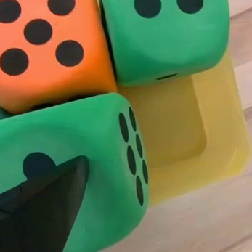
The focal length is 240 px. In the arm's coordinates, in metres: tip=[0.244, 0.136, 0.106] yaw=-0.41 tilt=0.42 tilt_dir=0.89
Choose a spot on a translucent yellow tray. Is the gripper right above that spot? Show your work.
Translucent yellow tray: pixel (207, 150)
Where the gripper would land: (147, 150)
Offset right in the picture: about 0.061 m
Offset up in the picture: about -0.001 m
Picture right, in the arm's axes = (cos(yaw), sin(yaw)) = (cos(-0.41), sin(-0.41)) = (0.917, -0.399)
Picture up, in the arm's axes = (-sin(yaw), cos(yaw)) = (0.399, 0.917)
Move = offset right * picture right + offset up * picture up = 0.061 * (0.917, -0.399) + (-0.001) * (0.399, 0.917) = (0.056, -0.025) m
Target = tip + move = (0.244, 0.136) + (0.056, -0.025) = (0.300, 0.111) m
Distance to move = sqrt(0.056^2 + (-0.025)^2) = 0.061 m
Lined up (within 0.02 m)? 0.061 >= 0.02, so no
